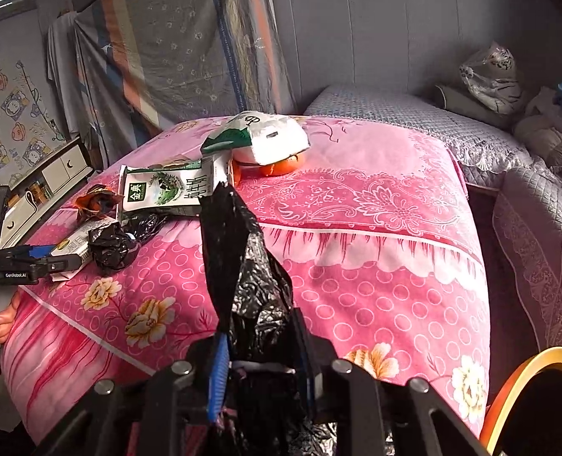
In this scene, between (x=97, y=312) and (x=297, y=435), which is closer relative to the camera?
(x=297, y=435)

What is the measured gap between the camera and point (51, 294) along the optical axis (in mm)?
210

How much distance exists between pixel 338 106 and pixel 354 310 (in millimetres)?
1127

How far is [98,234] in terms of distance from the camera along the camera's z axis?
24.7 centimetres

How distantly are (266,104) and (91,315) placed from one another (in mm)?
1465

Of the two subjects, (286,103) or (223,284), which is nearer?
(223,284)

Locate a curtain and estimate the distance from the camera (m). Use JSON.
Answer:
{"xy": [175, 53], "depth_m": 1.259}

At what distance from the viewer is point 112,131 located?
1713 millimetres

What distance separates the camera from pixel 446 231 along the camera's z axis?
236 millimetres

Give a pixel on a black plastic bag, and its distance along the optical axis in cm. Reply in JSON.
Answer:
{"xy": [256, 288], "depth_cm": 10.4}

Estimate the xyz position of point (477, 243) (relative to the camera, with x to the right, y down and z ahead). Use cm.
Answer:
(23.8, 1.1, 24.6)

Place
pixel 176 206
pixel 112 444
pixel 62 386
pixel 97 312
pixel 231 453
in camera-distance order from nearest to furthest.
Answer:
pixel 112 444
pixel 231 453
pixel 62 386
pixel 97 312
pixel 176 206

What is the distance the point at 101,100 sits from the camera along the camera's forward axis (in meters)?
1.537

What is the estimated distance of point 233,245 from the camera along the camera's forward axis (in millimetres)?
110

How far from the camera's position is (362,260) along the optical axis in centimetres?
21.9

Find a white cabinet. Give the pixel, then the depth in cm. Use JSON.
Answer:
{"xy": [50, 176], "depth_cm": 160.4}

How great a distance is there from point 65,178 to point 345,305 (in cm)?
264.5

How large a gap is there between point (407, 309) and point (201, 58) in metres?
1.646

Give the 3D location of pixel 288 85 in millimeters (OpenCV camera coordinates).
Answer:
(65, -892, 1431)

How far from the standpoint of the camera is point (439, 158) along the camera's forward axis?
14.65 inches

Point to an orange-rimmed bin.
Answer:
[544, 414]
